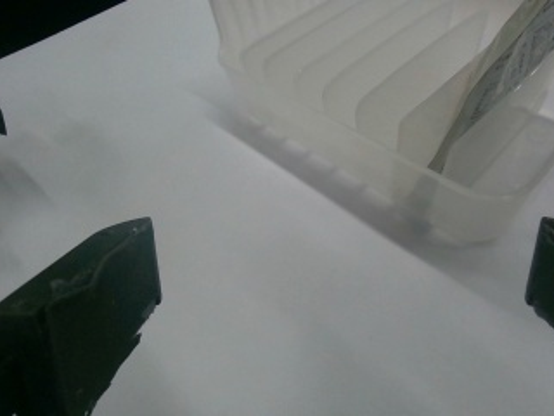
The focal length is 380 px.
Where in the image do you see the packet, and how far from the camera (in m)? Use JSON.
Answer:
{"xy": [515, 59], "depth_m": 0.165}

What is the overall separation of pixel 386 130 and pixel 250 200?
97 millimetres

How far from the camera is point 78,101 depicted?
0.366 m

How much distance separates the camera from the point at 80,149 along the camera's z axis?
31.8cm

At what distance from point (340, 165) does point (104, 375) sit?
198 mm

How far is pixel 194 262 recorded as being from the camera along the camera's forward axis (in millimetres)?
230

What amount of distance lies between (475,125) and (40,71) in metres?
0.431

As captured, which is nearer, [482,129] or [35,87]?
[482,129]

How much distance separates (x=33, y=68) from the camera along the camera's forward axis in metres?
0.421

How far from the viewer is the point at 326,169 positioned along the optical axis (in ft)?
0.831

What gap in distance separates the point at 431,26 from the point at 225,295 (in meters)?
0.221

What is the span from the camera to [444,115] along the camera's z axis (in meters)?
0.184

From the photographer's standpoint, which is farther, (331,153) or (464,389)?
(331,153)

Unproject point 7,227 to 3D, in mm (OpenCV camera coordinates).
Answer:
(-188, 14, 279)

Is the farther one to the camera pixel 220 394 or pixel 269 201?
pixel 269 201

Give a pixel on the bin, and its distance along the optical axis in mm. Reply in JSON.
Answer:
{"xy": [393, 104], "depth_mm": 215}

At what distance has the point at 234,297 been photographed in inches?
8.27

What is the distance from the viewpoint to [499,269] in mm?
187

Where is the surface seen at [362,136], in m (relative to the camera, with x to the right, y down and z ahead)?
(0.045, -0.038, 0.194)
